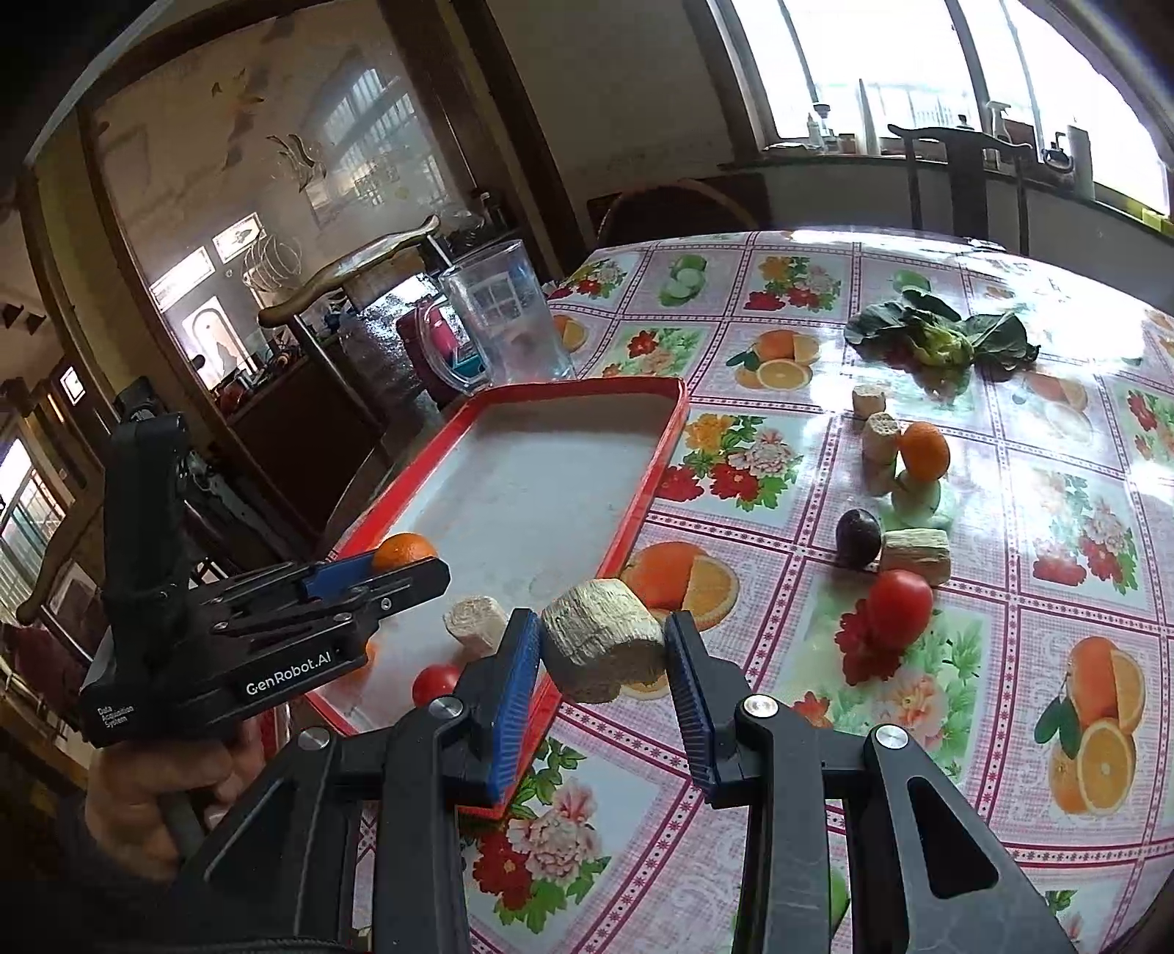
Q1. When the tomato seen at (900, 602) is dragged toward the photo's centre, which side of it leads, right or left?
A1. left

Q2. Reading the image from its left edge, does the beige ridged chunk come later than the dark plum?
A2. no

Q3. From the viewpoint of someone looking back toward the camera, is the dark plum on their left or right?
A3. left

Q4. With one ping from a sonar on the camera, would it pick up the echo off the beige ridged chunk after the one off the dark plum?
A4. no

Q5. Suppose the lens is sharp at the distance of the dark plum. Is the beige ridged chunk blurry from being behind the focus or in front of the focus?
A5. in front of the focus

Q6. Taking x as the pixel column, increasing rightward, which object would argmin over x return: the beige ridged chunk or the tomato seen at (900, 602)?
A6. the beige ridged chunk

